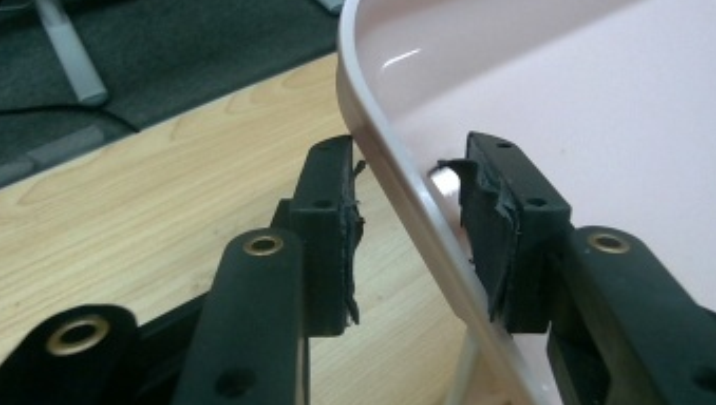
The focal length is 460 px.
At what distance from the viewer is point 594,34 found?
0.163 metres

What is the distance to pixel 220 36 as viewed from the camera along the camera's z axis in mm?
1429

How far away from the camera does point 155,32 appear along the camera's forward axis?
4.687 feet

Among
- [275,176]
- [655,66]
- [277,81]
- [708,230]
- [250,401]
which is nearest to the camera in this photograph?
[250,401]

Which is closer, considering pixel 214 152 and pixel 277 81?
pixel 214 152

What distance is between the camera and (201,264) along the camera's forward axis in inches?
10.26

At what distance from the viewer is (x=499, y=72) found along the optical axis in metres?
0.156

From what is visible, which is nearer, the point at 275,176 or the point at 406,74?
the point at 406,74

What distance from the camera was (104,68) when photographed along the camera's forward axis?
1326 mm

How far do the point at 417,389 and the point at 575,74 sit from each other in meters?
0.160

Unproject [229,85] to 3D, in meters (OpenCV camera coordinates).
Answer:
(-0.364, -0.334, 1.308)

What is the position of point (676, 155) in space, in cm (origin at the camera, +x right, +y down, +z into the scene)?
(10.9, -1.6, 15.0)

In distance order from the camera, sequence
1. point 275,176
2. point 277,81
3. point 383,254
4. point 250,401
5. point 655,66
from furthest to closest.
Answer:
point 277,81 → point 275,176 → point 383,254 → point 655,66 → point 250,401

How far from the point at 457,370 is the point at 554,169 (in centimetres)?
11.1

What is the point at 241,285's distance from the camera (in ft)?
0.216

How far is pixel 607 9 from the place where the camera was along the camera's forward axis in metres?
0.164

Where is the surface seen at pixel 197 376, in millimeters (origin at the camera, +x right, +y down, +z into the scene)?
(-18, 19, 52)

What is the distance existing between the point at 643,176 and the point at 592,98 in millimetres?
33

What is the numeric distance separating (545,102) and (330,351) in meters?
0.157

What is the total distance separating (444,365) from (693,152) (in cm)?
14.7

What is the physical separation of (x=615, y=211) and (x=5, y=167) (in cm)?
134.5

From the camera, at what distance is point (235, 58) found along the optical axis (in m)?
1.373

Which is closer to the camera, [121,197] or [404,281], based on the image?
[404,281]
